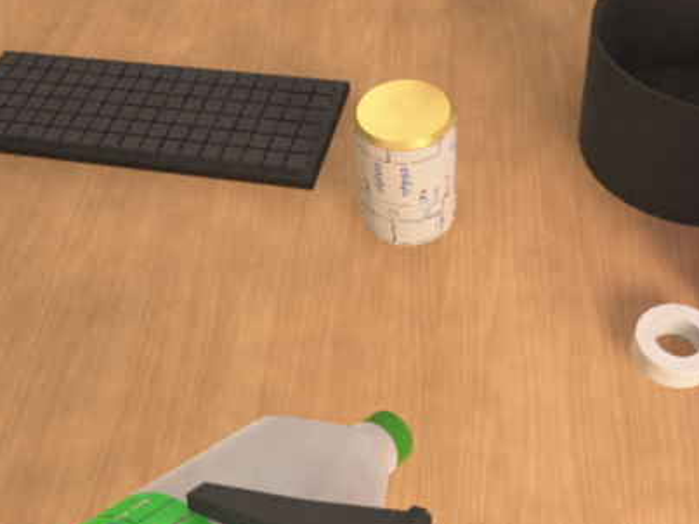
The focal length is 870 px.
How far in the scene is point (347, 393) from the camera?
60.4 cm

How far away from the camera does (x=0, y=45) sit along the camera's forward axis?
2.966ft

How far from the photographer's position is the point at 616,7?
2.331 ft

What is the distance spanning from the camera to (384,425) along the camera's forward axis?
0.449 m

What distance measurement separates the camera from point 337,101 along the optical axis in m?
0.779
